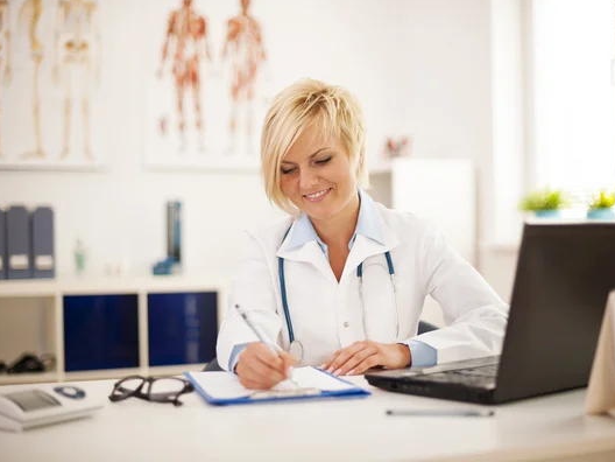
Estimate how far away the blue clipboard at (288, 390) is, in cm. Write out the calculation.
Edge pixels: (194, 390), (353, 383)
True span across the view: about 27.5 cm
Span in pixels = sqrt((353 - 194)^2 + (390 - 383)^2) = 159 px
Focal length: about 660 px
Distance = focal length * true span / span in pixels = 660 * 27.5 / 159 = 114.2 cm
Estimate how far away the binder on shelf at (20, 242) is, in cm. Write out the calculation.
Edge pixels: (17, 205), (19, 279)
True span across the view: about 34.5 cm
Span in pixels = sqrt((19 - 17)^2 + (279 - 205)^2) = 74 px
Distance = focal length * true span / span in pixels = 660 * 34.5 / 74 = 307.7 cm
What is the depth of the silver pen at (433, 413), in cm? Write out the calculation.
Edge pixels: (385, 413), (494, 413)
True span across the view: about 17.0 cm
Span in pixels = 494 - 385 = 109 px
Distance = focal length * true span / span in pixels = 660 * 17.0 / 109 = 102.9 cm
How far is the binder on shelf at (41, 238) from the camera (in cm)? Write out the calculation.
Edge pixels: (42, 206), (44, 278)
True span across the view: about 34.4 cm
Span in pixels = sqrt((44 - 42)^2 + (278 - 206)^2) = 72 px
Distance = focal length * true span / span in pixels = 660 * 34.4 / 72 = 315.3 cm
